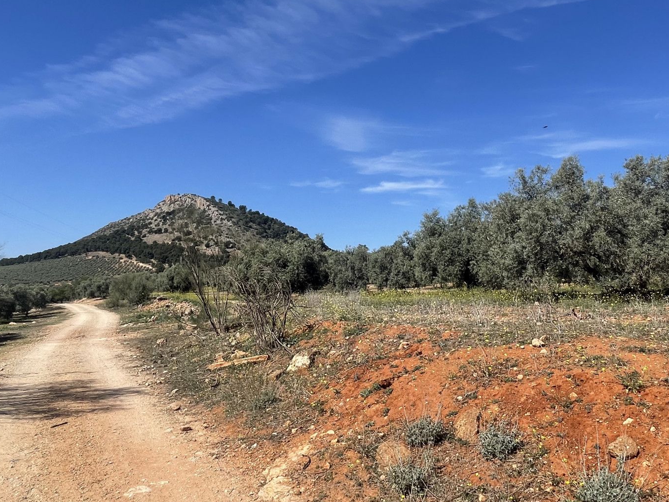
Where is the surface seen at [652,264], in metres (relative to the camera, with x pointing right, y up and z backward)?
(12.92, -0.57, -18.09)

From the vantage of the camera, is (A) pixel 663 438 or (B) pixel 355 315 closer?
(A) pixel 663 438

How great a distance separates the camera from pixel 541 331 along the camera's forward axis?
904 cm

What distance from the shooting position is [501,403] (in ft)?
21.2

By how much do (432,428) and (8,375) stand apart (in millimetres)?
13722

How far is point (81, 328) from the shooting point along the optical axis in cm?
2826

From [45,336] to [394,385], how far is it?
77.1 ft

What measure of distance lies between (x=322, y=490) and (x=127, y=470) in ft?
9.94

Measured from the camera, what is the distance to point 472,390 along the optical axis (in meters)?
7.10

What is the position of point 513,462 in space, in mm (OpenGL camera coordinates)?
(2119, -2492, -5365)

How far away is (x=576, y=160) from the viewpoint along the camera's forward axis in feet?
81.7

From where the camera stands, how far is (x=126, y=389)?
39.8ft

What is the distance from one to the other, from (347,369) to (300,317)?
624 cm

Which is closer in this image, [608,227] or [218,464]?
[218,464]

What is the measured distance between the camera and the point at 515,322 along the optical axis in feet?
36.1

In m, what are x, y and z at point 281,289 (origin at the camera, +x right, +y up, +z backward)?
(-1.64, -1.23, -14.47)

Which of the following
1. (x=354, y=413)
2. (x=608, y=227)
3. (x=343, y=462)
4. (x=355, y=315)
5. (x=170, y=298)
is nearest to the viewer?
(x=343, y=462)

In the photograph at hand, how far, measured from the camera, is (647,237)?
61.9 feet

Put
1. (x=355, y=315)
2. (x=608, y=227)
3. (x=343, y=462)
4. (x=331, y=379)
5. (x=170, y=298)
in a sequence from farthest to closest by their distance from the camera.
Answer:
(x=170, y=298) > (x=608, y=227) > (x=355, y=315) > (x=331, y=379) > (x=343, y=462)

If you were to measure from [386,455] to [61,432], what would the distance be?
624cm

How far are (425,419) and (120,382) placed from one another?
32.5 feet

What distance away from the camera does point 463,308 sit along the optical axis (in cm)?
1558

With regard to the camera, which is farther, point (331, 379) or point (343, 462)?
point (331, 379)
